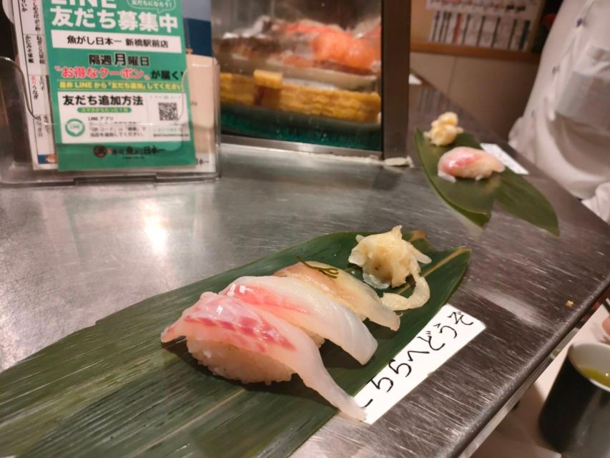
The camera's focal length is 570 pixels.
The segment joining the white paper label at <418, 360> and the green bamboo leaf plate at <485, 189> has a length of two hundred thirty-three millimetres.
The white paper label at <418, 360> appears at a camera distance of two hundred seventy-three millimetres.
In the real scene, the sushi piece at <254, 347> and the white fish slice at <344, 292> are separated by sixty-two millimetres, point to point.
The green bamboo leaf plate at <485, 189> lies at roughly four hundred sixty-four millimetres from the camera.
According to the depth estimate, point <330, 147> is four hundred eighty-six millimetres from the camera.
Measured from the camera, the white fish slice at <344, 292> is two hundred eighty-five millimetres away.
